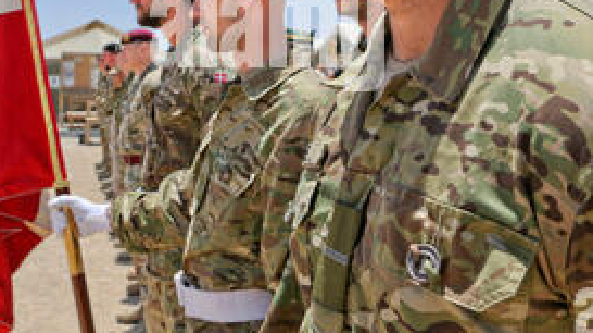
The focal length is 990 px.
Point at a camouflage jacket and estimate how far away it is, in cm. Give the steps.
Location: (250, 179)
Edges: (216, 290), (285, 68)
Size in pixels = √((285 − 216)² + (290 − 68)²) = 232 px
True size ≈ 51.5 cm
Depth = focal length × true size ÷ size in pixels = 990 × 51.5 ÷ 232 = 219.8 cm
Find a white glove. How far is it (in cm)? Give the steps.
Location: (81, 214)
Edges: (46, 203), (109, 220)
Size in pixels = √((109 − 46)² + (220 − 203)²) = 65 px
True size ≈ 17.3 cm
Depth = focal length × true size ÷ size in pixels = 990 × 17.3 ÷ 65 = 263.5 cm
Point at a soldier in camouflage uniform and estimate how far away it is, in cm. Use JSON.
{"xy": [233, 159], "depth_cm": 221.1}
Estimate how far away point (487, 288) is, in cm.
132.5
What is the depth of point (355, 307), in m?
1.461
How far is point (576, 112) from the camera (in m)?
1.314
